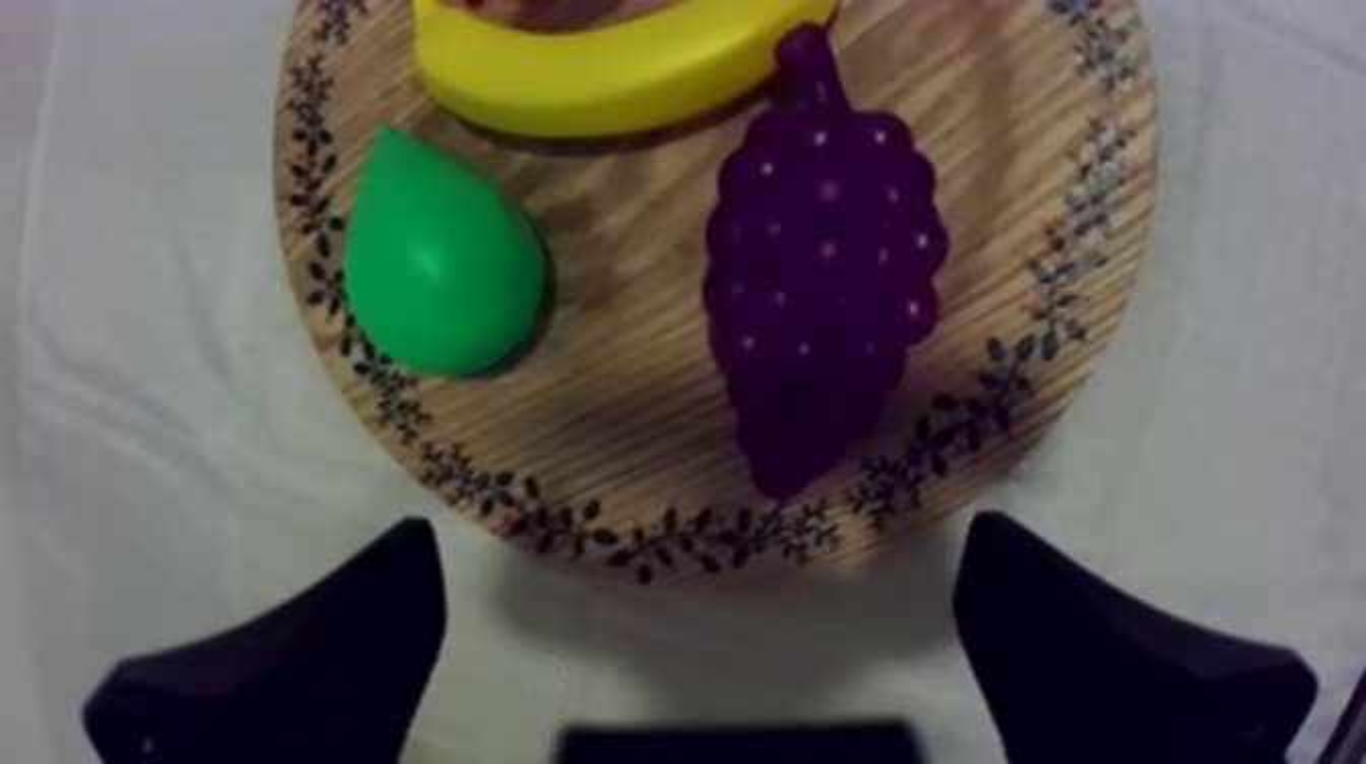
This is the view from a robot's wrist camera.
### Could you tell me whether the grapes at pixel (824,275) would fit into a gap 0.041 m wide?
No.

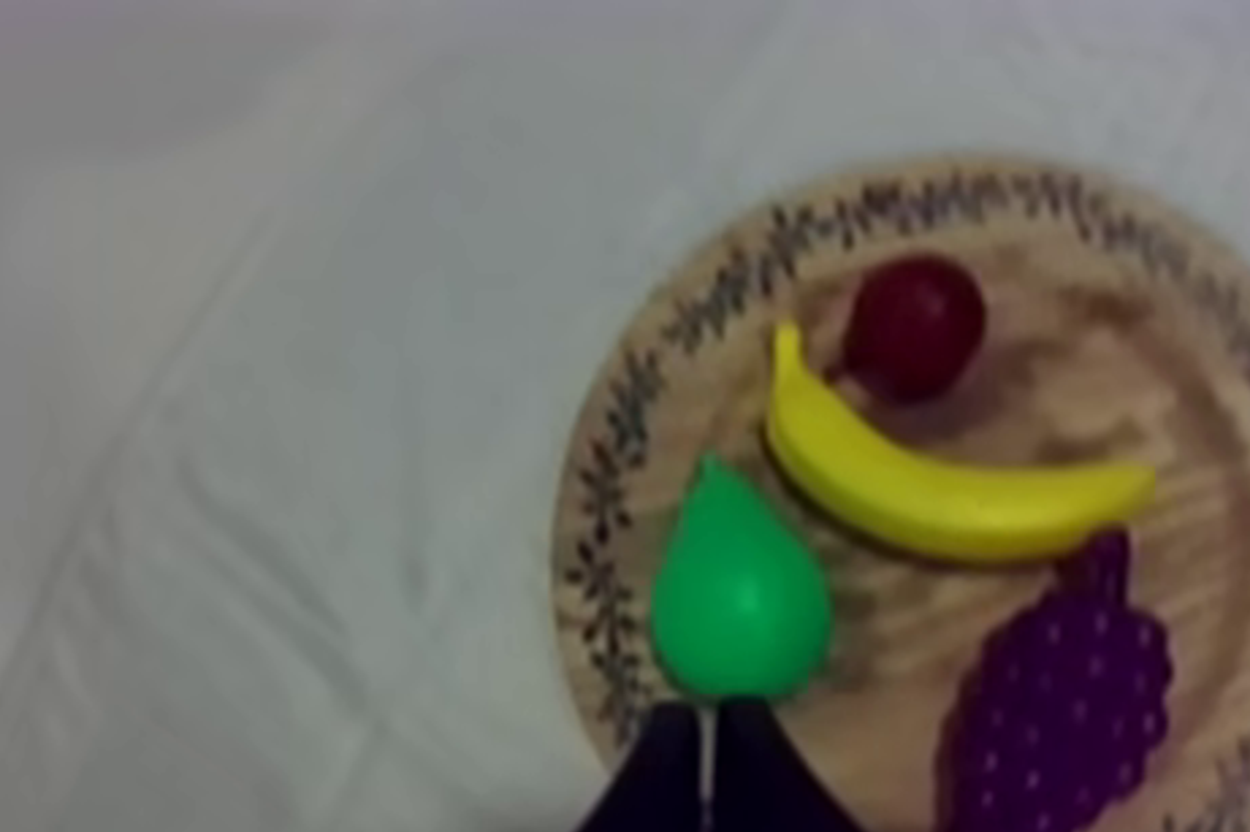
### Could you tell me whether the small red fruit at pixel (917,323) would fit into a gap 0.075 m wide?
Yes.

